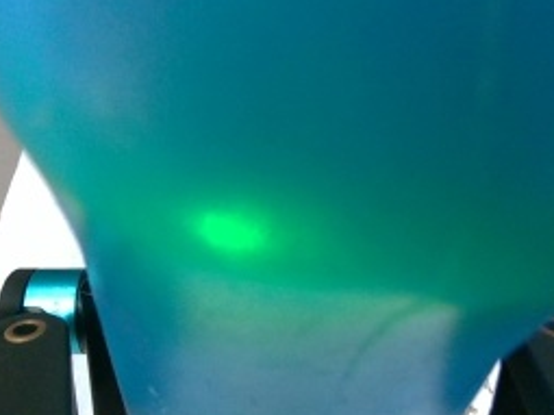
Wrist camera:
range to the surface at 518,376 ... 7.4 cm
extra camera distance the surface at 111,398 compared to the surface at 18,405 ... 3.5 cm
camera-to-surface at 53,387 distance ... 5.6 cm
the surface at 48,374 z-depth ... 5.8 cm
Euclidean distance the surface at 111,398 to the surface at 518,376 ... 6.9 cm
